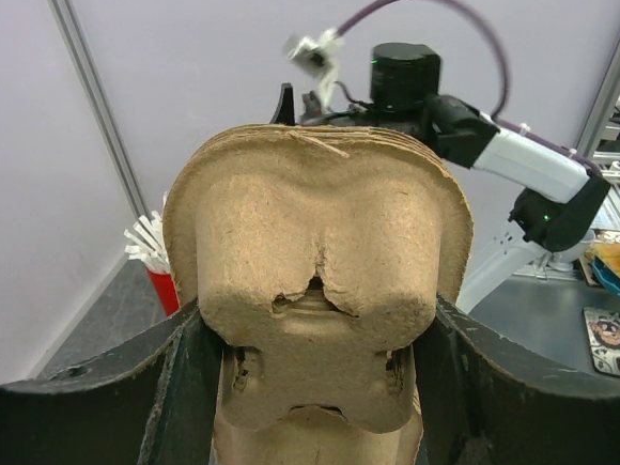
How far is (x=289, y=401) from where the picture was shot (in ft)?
0.414

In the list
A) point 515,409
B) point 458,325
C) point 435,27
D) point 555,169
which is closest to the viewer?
point 515,409

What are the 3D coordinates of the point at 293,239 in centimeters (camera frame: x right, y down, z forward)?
(-0.5, 0.2, 11.7)

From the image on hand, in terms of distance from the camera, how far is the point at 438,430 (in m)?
0.106

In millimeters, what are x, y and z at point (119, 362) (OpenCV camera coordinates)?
(-36, 25, 80)

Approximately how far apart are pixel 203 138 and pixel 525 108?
67.8cm

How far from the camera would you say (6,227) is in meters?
0.778

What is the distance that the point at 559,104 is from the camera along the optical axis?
29.50 inches

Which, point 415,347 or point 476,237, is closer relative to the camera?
point 415,347

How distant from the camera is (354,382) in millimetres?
121

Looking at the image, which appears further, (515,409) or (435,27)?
(435,27)

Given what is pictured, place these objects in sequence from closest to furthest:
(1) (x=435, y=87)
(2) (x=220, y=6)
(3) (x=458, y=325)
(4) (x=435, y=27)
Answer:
(3) (x=458, y=325) → (1) (x=435, y=87) → (4) (x=435, y=27) → (2) (x=220, y=6)

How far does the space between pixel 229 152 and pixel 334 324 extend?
0.059m

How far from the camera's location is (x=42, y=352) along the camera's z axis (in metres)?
0.870

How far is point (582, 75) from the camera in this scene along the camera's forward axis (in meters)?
0.711

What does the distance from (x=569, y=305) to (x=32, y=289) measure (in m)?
1.116

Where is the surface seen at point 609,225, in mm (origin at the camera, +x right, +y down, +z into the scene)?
(804, -20, 1081)

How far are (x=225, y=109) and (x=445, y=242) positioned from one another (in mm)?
856

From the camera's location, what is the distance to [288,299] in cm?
11.2

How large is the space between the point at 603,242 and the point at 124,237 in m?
1.223

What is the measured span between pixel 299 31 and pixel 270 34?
0.186ft

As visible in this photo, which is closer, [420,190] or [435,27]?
[420,190]

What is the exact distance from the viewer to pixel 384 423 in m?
0.129
